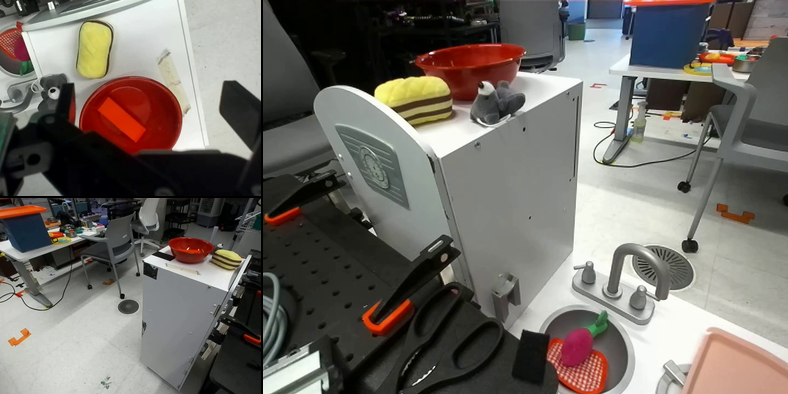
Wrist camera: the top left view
Question: Measured side to side, is the orange block at (122,118) larger than 10 millimetres? Write 1 for yes and 0 for no.
Answer: 1

Question: How far back from the lens is the orange block at (122,118)? A rough figure will do. Reply in plain English.
Answer: Roughly 445 millimetres.

